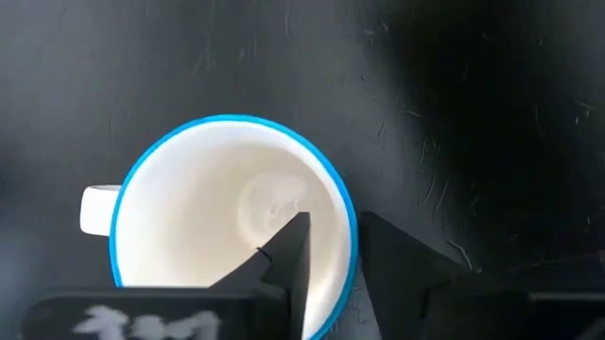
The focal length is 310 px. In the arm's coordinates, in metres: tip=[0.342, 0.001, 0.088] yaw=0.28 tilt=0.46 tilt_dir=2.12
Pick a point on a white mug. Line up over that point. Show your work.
White mug: pixel (225, 178)
Where the gripper would land: (334, 223)
Offset right in the image ≈ -0.050 m
Offset up in the image ≈ 0.017 m
Image right, in the arm's axes = (cos(yaw), sin(yaw)) = (cos(0.28), sin(0.28)) = (0.961, 0.276)
Image up, in the arm's axes = (-sin(yaw), cos(yaw)) = (-0.276, 0.961)
Move = offset right · image right + offset up · image up = -0.050 · (0.961, 0.276) + 0.017 · (-0.276, 0.961) = (-0.053, 0.003) m
Goal = tip + move = (0.342, 0.001) + (-0.053, 0.003) = (0.289, 0.004) m
Distance to move = √((-0.053)² + 0.003²) = 0.053 m
Lined up already (within 0.02 m)? 0.053 ≥ 0.02, so no
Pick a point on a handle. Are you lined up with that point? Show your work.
Handle: pixel (99, 196)
Where the gripper would land: (334, 223)
Offset right in the image ≈ -0.090 m
Offset up in the image ≈ 0.008 m
Image right, in the arm's axes = (cos(yaw), sin(yaw)) = (cos(0.28), sin(0.28)) = (0.961, 0.276)
Image up, in the arm's axes = (-sin(yaw), cos(yaw)) = (-0.276, 0.961)
Move = offset right · image right + offset up · image up = -0.090 · (0.961, 0.276) + 0.008 · (-0.276, 0.961) = (-0.089, -0.017) m
Goal = tip + move = (0.342, 0.001) + (-0.089, -0.017) = (0.253, -0.016) m
Distance to move = √((-0.089)² + (-0.017)²) = 0.091 m
Lined up (within 0.02 m)? 0.091 ≥ 0.02, so no
